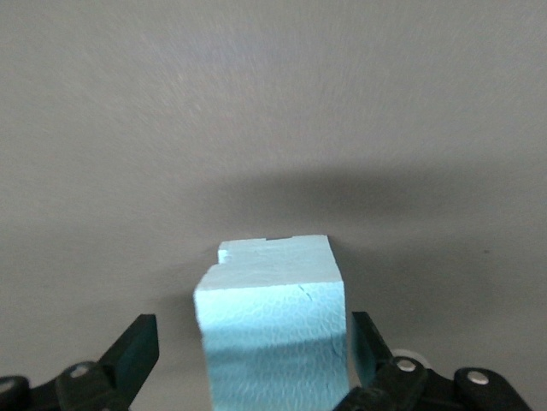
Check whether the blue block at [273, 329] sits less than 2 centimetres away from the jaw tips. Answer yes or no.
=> no
